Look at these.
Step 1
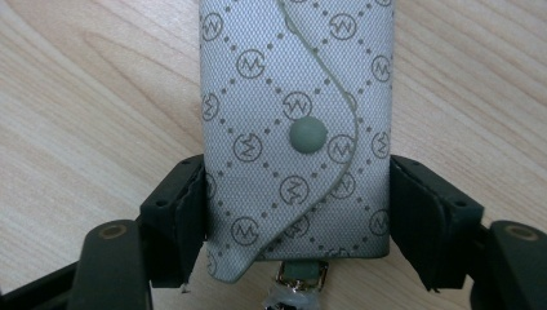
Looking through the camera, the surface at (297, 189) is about 7.4 centimeters away.
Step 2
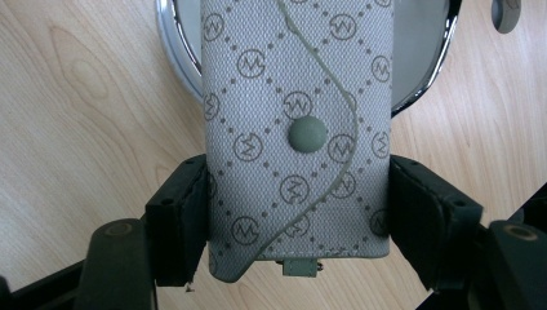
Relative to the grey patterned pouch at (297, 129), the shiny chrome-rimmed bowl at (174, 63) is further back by 9.9 centimeters.
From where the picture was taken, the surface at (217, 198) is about 7.6 centimeters away.
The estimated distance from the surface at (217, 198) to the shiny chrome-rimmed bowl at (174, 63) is 12.4 centimeters.
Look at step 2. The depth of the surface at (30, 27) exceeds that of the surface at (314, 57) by 8.0 centimeters.
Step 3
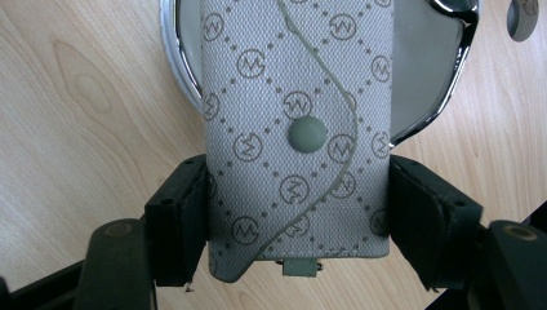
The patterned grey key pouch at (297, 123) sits 7.2 centimeters from the camera.
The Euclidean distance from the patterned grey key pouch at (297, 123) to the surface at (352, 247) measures 3.7 centimeters.
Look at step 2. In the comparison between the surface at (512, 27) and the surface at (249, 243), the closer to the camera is the surface at (249, 243).
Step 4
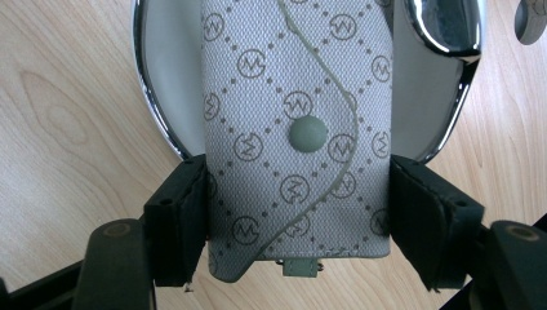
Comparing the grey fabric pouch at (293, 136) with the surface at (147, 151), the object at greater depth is the surface at (147, 151).
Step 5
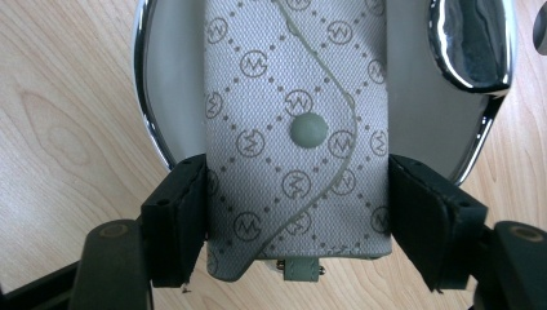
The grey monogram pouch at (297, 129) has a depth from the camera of 7.8 centimeters.
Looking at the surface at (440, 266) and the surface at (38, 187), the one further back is the surface at (38, 187).
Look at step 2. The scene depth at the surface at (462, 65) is 27.5 centimeters.
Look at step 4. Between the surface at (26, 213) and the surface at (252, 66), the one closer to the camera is the surface at (252, 66).
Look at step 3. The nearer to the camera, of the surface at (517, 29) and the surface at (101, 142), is the surface at (101, 142).
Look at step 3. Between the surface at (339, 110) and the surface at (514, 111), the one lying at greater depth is the surface at (514, 111).
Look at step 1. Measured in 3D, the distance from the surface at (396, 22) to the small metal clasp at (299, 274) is 9.9 centimeters.
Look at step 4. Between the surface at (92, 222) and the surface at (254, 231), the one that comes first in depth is the surface at (254, 231).
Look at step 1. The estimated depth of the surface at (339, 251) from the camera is 7.9 centimeters.
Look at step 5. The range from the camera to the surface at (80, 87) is 14.6 centimeters.
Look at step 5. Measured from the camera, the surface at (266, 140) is 7.8 centimeters away.
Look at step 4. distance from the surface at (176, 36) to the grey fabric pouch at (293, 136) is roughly 8.0 centimeters
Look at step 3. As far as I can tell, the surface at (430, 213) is 6.7 centimeters from the camera.
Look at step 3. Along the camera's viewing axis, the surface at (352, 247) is 7.7 centimeters out.
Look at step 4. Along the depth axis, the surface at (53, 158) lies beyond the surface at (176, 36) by 3.6 centimeters.
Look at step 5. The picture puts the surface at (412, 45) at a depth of 9.6 centimeters.
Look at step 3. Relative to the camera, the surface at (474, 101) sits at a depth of 28.4 centimeters.
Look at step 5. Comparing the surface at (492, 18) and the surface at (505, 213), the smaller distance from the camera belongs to the surface at (492, 18).
